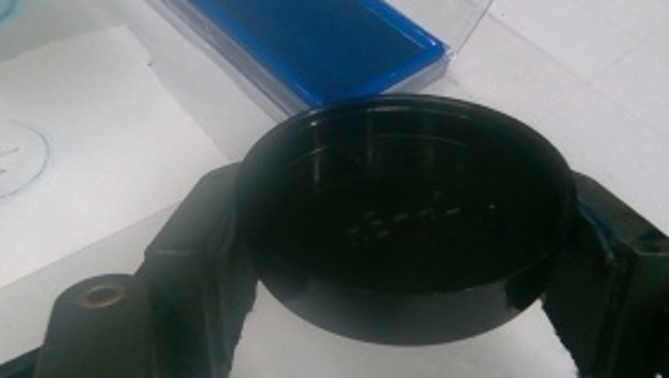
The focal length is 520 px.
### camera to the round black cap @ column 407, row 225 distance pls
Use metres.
About 0.099 m.

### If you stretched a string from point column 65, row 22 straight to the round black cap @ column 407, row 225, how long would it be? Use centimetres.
About 22.2 cm.

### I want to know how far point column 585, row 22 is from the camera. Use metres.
About 0.321 m.

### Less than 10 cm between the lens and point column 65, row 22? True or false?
False.

